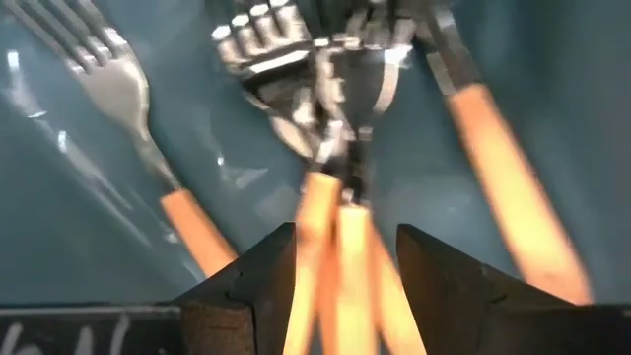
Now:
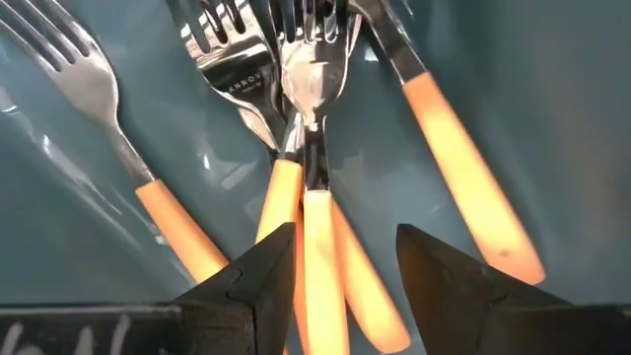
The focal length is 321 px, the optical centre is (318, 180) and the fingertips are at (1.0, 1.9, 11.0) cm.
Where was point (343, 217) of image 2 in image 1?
[379, 237]
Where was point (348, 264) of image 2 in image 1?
[382, 289]
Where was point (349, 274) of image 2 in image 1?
[382, 299]
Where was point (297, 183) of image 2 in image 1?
[331, 198]
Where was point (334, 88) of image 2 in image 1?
[377, 98]
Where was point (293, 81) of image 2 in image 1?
[333, 89]
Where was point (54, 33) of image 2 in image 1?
[85, 34]
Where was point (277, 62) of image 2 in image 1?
[316, 69]
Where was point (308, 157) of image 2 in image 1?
[345, 170]
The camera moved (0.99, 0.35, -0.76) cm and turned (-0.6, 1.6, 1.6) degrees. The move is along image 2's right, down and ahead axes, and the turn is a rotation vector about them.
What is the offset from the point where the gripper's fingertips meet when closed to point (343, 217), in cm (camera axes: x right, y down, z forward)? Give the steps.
In image 1: (379, 237)
Lens distortion: small
With the camera's turn undone = (379, 237) rotated by (0.6, -1.6, -1.6) degrees = (371, 232)
Disparity in x = 371 - 343 = 28 px
Pixels from centre = 371 - 318 = 53 px
Depth = (focal length × move right - pixels from centre × move ahead) / disparity = (321 × 0.99 - 53 × (-0.76)) / 28 = (317.79 - (-40.28)) / 28 = 358.07 / 28 = 12.8 cm
Right of the camera = (x - centre x) × depth / focal length = (343 - 318) × 12.8 / 321 = 1.0 cm
Down from the camera = (y - centre y) × depth / focal length = (217 - 180) × 12.8 / 321 = 1.5 cm
Offset = (right, down, depth) - fingertips = (1.0, 1.5, 12.8) - (1.0, 1.9, 11.0) = (0.0, -0.4, 1.8) cm
Is that point where the fingertips would close? no
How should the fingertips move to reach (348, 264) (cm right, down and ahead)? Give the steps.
In image 1: (382, 289)
Lens distortion: small
With the camera's turn undone = (382, 289) rotated by (0.6, -1.6, -1.6) degrees = (375, 283)
Disparity in x = 375 - 348 = 27 px
Pixels from centre = 375 - 318 = 57 px
Depth = (focal length × move right - pixels from centre × move ahead) / disparity = (321 × 0.99 - 57 × (-0.76)) / 27 = (317.79 - (-43.32)) / 27 = 361.11 / 27 = 13.4 cm
Right of the camera = (x - centre x) × depth / focal length = (348 - 318) × 13.4 / 321 = 1.3 cm
Down from the camera = (y - centre y) × depth / focal length = (264 - 180) × 13.4 / 321 = 3.5 cm
Offset = (right, down, depth) - fingertips = (1.3, 3.5, 13.4) - (1.0, 1.9, 11.0) = (0.3, 1.6, 2.4) cm
Is that point where the fingertips would close? no
